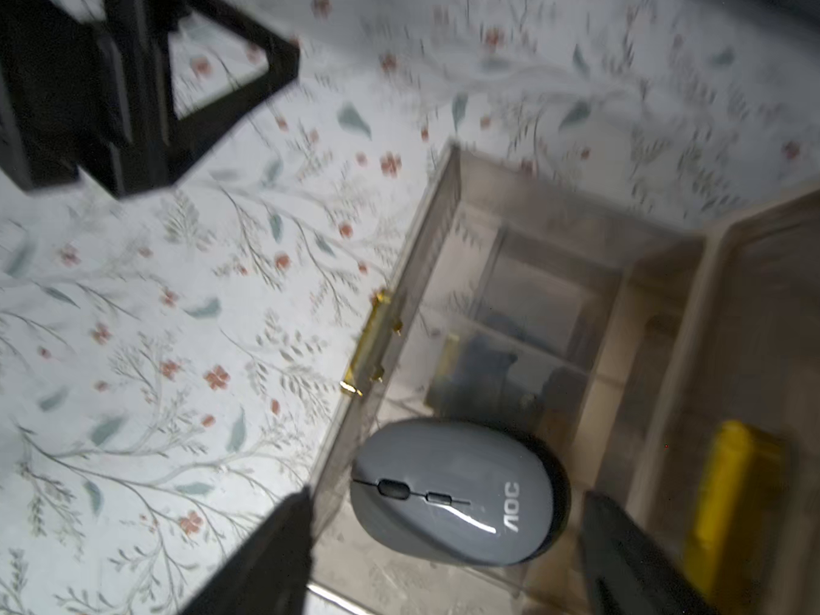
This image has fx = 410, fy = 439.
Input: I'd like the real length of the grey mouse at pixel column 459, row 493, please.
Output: 0.107 m
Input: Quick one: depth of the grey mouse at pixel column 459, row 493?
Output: 0.197 m
